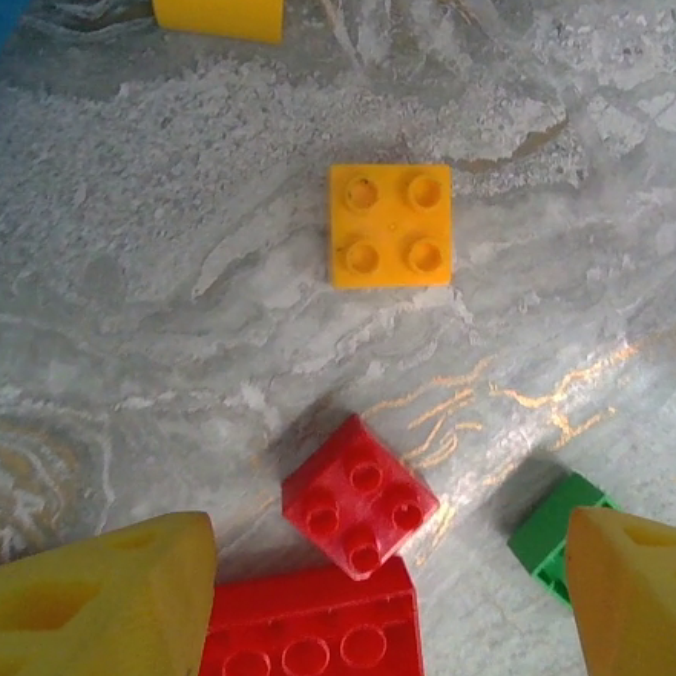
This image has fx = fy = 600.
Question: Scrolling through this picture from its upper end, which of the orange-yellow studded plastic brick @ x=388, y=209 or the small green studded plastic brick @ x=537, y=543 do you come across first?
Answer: The orange-yellow studded plastic brick

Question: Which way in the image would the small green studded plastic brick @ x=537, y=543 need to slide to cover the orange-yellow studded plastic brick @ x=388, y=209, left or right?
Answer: Left

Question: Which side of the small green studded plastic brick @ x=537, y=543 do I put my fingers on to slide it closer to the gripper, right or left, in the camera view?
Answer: Right

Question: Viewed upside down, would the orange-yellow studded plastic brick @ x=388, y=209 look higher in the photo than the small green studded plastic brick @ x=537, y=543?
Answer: No

